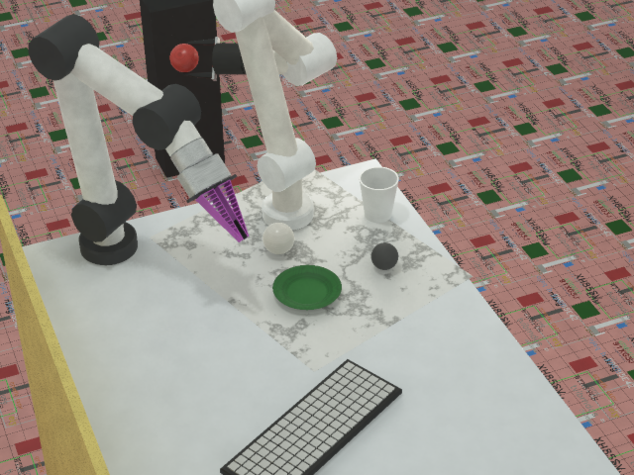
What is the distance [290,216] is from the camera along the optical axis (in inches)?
114.74

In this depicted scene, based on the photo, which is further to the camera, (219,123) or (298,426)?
(219,123)

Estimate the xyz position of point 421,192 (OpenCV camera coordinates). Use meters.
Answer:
(0.332, -0.143, 4.342)

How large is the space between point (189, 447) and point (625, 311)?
1828mm

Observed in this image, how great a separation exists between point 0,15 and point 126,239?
8.804ft

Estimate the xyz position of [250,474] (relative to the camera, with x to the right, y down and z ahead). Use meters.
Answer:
(-0.116, 0.412, 2.371)

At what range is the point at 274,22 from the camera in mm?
2760

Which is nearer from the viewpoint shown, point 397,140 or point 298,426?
point 298,426

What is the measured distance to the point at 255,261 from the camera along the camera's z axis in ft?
9.354

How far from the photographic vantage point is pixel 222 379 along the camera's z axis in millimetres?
2579

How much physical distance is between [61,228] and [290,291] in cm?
162.8

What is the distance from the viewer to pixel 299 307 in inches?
106.96

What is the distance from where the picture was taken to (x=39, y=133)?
15.179ft

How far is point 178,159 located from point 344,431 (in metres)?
0.613

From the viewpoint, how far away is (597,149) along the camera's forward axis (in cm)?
451.7

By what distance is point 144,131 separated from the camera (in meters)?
2.632

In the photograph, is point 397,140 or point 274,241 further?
point 397,140

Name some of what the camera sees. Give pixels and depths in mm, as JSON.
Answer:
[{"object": "cup", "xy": [378, 193], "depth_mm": 2887}, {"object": "plate", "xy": [307, 287], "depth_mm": 2779}]
